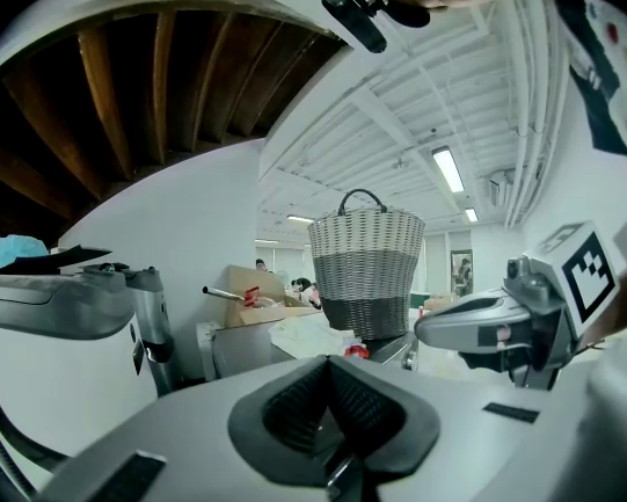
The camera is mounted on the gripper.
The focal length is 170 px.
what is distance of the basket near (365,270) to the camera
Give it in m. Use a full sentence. The depth of the basket near (365,270) is 0.507 m.
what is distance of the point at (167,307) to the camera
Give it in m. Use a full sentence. The depth of the point at (167,307) is 1.160 m.
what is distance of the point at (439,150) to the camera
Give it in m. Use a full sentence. The depth of the point at (439,150) is 1.391 m.
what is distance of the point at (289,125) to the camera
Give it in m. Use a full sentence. The depth of the point at (289,125) is 1.435 m.
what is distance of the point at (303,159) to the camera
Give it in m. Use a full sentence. The depth of the point at (303,159) is 2.336 m.
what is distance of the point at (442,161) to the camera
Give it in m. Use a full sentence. The depth of the point at (442,161) is 1.519 m.
